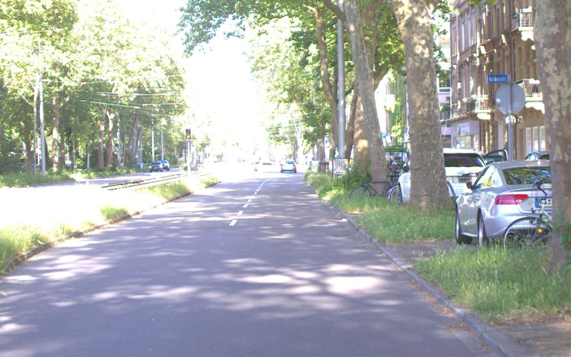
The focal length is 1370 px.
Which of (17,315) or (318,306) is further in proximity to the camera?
(318,306)

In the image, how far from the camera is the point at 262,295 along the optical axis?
15153 millimetres

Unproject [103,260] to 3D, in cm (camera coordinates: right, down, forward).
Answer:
(-267, 119, 2001)

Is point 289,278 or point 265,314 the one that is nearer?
point 265,314

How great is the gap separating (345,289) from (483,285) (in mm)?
2868

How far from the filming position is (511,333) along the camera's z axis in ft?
36.7

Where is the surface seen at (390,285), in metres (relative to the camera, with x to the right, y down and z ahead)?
(1.25, 1.26, 16.21)

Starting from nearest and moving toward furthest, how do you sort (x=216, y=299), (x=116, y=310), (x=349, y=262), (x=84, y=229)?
1. (x=116, y=310)
2. (x=216, y=299)
3. (x=349, y=262)
4. (x=84, y=229)

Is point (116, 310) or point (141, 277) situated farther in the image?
point (141, 277)

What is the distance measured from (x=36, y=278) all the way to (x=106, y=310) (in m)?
3.71

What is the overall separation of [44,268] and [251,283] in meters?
3.56

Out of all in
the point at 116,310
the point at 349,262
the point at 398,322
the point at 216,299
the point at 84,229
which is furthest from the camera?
the point at 84,229

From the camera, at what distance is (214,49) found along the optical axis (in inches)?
2536

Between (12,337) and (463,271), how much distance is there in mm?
5644

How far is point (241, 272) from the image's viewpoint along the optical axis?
59.2 feet

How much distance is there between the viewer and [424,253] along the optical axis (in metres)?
20.6

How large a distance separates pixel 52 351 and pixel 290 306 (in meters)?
3.98

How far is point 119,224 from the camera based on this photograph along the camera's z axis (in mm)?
30124

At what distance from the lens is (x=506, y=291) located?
1255 centimetres

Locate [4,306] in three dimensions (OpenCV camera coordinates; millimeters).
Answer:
(-2859, 1293, 13946)

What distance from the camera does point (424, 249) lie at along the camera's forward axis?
70.8 feet

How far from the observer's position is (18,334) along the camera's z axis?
1181 centimetres

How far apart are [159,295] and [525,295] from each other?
4490mm
